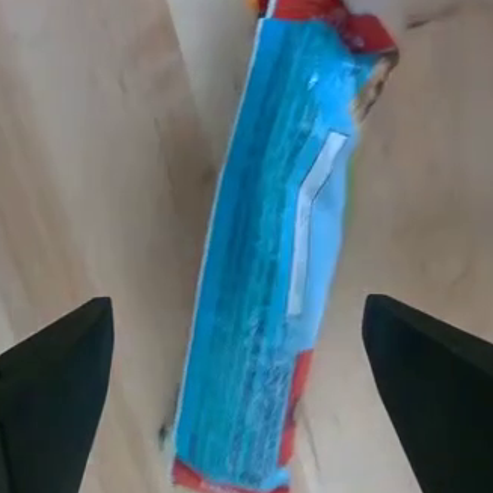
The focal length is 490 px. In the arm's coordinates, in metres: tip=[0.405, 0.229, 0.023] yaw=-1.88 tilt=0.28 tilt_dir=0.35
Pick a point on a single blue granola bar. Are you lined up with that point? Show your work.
Single blue granola bar: at (275, 241)
Where the gripper would land: (254, 311)
Gap right in the picture ≈ 0.004 m
Gap up in the picture ≈ 0.016 m
Picture right, in the arm's axes = (cos(yaw), sin(yaw)) = (cos(-1.88), sin(-1.88)) = (-0.304, -0.953)
Picture up, in the arm's axes = (-sin(yaw), cos(yaw)) = (0.953, -0.304)
Move = gap right * picture right + gap up * picture up = 0.004 * (-0.304, -0.953) + 0.016 * (0.953, -0.304) = (0.014, -0.009) m
New position = tip + move = (0.405, 0.229) + (0.014, -0.009) = (0.419, 0.220) m
Length of the move = sqrt(0.014^2 + (-0.009)^2) = 0.017 m
Lined up (within 0.02 m)? 0.017 < 0.02, so yes
